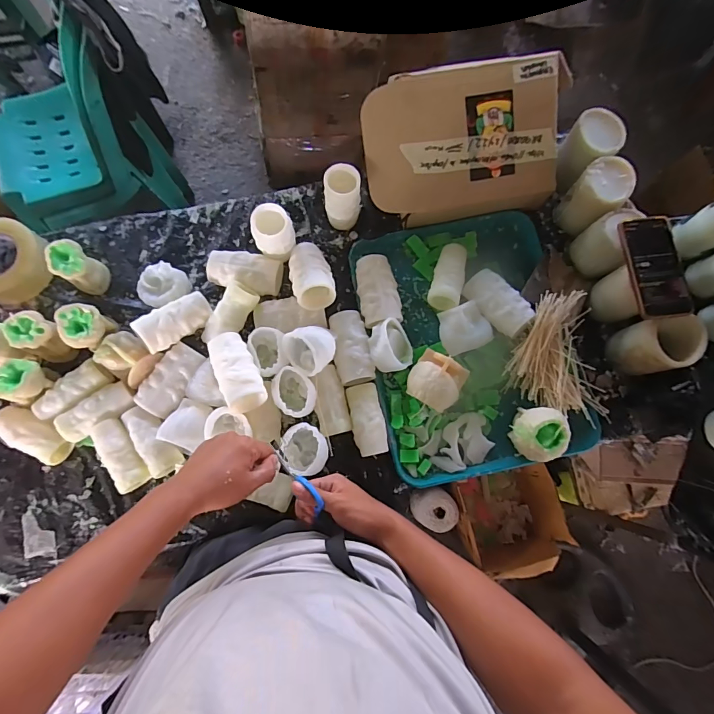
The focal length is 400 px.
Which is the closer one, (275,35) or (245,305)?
(245,305)

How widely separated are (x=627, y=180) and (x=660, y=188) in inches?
36.11

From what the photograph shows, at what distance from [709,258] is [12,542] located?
1.16 m

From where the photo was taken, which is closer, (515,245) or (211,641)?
(211,641)

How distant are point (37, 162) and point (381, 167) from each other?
975 millimetres

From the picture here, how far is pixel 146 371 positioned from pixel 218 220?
0.975 ft

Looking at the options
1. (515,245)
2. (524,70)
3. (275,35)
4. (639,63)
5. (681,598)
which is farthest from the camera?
(639,63)

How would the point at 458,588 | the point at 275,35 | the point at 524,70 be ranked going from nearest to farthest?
the point at 458,588 → the point at 524,70 → the point at 275,35

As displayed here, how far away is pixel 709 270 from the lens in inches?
23.82

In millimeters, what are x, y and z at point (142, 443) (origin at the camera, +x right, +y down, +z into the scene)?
(-327, 131, 605)

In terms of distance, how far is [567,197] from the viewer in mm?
692

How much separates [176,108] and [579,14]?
1.63 meters

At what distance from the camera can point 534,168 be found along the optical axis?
2.145 feet

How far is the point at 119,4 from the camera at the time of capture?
1675mm

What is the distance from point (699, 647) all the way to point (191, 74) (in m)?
2.69

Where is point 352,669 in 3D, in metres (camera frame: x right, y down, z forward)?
(-0.003, 0.219, 0.279)

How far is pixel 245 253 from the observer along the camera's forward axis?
0.67m

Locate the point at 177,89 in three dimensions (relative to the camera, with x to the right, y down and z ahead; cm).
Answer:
(-72.9, -108.5, 160.9)

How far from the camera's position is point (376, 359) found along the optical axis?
641 mm

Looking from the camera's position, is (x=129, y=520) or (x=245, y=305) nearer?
(x=129, y=520)

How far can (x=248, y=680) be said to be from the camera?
0.27 meters

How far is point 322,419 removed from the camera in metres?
0.63

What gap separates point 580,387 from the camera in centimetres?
63.5
